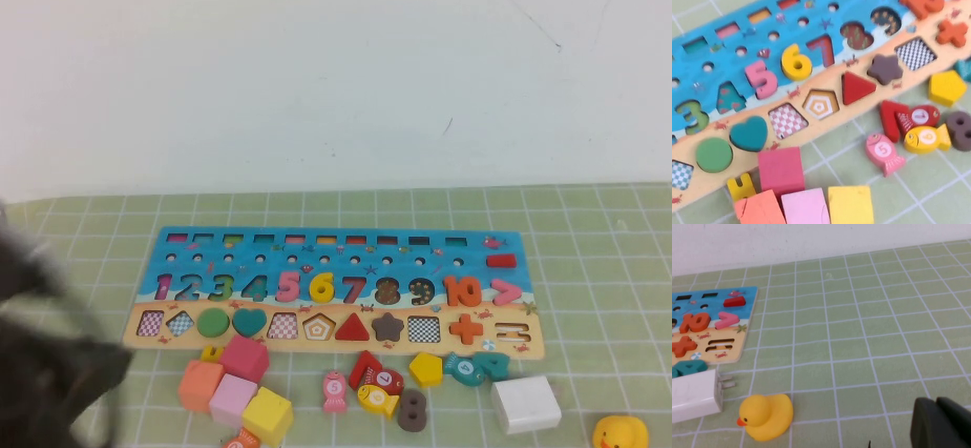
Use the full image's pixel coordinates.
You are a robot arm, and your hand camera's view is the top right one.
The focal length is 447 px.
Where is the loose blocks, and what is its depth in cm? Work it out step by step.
Location: (850, 211)
Endpoints: (829, 211), (873, 211)
Apparent size = 873 − 829 = 44 px
Physical size ≈ 3.7 cm
Distance = focal length × physical size ÷ apparent size = 447 × 3.7 ÷ 44 = 37.6 cm
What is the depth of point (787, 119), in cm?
46.1
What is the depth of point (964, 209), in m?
0.413
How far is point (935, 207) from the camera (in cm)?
41.5
